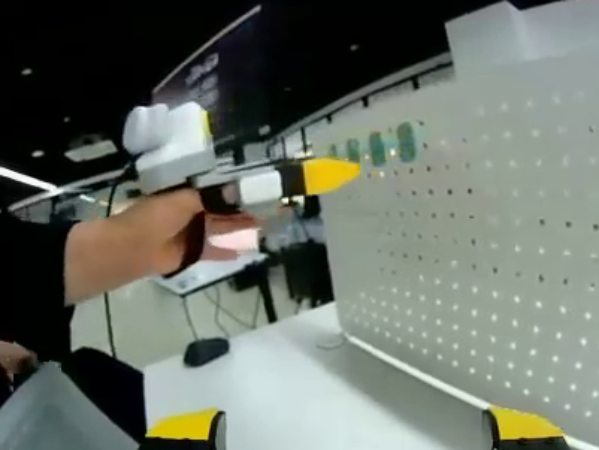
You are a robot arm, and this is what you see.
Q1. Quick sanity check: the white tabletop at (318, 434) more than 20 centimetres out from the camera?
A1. yes

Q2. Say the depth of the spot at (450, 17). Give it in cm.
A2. ~232.6 centimetres

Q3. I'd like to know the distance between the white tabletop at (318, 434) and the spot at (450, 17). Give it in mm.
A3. ~3344 millimetres

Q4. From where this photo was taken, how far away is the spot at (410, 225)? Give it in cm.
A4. ~35.8 centimetres

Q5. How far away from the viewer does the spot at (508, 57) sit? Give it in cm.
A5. ~196.9 centimetres

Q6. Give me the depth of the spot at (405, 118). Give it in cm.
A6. ~33.3 centimetres

